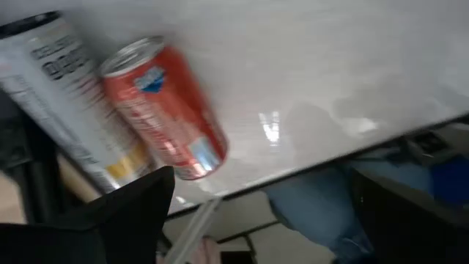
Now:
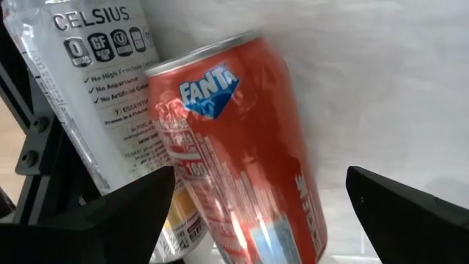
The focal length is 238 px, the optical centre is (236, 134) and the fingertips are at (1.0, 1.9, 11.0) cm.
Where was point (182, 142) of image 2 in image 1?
[139, 109]
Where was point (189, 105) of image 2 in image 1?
[142, 89]
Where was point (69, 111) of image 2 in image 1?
[52, 109]
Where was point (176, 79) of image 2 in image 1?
[129, 77]
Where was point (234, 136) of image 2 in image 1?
[166, 99]
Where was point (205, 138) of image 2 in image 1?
[154, 104]
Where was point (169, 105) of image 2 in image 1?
[129, 91]
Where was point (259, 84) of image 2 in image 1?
[176, 70]
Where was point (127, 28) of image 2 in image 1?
[76, 48]
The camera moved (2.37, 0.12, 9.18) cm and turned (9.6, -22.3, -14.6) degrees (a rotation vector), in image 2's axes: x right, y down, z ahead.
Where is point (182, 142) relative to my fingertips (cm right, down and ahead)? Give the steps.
In image 1: (139, 109)
Lens distortion: small
With the camera's turn undone = (139, 109) rotated by (-9.6, 22.3, 14.6) degrees = (240, 139)
Parallax in x = 240 - 182 = 58 px
Pixels from centre = 240 - 236 = 4 px
Depth = (focal length × move right - pixels from centre × move ahead) / parallax = (238 × 2.37 - 4 × 9.18) / 58 = (564.06 - 36.72) / 58 = 527.34 / 58 = 9.1 cm
Right of the camera = (x - centre x) × depth / focal length = (182 - 236) × 9.1 / 238 = -2.1 cm
Down from the camera = (y - centre y) × depth / focal length = (142 - 134) × 9.1 / 238 = 0.3 cm
From the fingertips = (right, down, depth) - fingertips = (-2.1, 0.3, 9.1) - (1.0, 1.9, 11.0) = (-3.1, -1.6, -1.9) cm
Is that point where the fingertips would close? no
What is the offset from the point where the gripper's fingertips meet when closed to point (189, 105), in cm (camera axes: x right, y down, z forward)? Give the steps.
In image 1: (142, 89)
Lens distortion: small
With the camera's turn undone = (142, 89) rotated by (-9.6, 22.3, 14.6) degrees = (247, 122)
Parallax in x = 247 - 189 = 58 px
Pixels from centre = 247 - 236 = 11 px
Depth = (focal length × move right - pixels from centre × move ahead) / parallax = (238 × 2.37 - 11 × 9.18) / 58 = (564.06 - 100.98) / 58 = 463.08 / 58 = 8.0 cm
Right of the camera = (x - centre x) × depth / focal length = (189 - 236) × 8.0 / 238 = -1.6 cm
Down from the camera = (y - centre y) × depth / focal length = (105 - 134) × 8.0 / 238 = -1.0 cm
From the fingertips = (right, down, depth) - fingertips = (-1.6, -1.0, 8.0) - (1.0, 1.9, 11.0) = (-2.6, -2.9, -3.0) cm
Is that point where the fingertips would close? no
